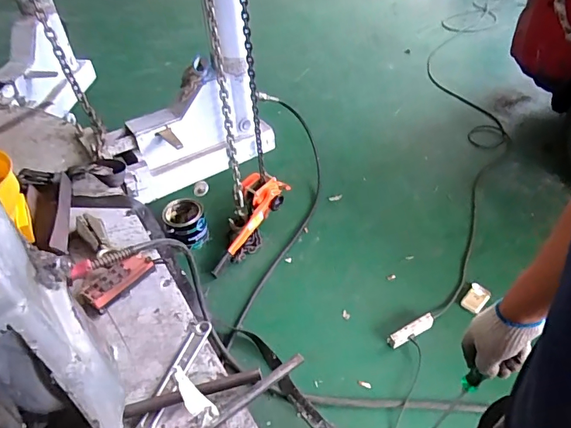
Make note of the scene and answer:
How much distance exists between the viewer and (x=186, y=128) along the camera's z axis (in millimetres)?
1561

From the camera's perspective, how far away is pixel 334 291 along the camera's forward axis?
1629mm

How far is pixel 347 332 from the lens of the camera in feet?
4.957

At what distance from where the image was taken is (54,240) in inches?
45.71

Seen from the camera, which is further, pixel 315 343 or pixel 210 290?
pixel 210 290

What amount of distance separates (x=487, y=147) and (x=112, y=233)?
1.868 meters

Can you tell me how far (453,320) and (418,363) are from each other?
221mm

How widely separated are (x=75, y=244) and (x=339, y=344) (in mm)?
862

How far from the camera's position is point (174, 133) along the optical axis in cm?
154.4

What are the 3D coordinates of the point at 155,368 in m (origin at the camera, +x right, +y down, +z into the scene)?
(-0.268, 0.320, 0.933)

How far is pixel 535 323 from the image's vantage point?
1.923ft

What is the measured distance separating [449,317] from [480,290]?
0.567 feet

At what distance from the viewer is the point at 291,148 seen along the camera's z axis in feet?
7.008

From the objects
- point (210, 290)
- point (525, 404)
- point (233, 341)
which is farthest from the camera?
point (210, 290)

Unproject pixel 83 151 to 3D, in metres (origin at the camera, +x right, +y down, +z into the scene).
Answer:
(-0.650, -0.201, 1.473)

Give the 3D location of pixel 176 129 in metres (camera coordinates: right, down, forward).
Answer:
(-0.368, -0.289, 1.540)

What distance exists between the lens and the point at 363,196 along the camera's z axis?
199.1cm

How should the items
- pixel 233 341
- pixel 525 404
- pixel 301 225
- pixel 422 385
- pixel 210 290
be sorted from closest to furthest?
pixel 525 404, pixel 422 385, pixel 233 341, pixel 210 290, pixel 301 225

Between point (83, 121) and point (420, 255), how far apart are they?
1.672 metres

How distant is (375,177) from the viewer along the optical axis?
205.8cm

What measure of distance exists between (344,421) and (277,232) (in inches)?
31.86

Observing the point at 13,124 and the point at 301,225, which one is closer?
the point at 13,124

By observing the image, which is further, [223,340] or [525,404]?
[223,340]
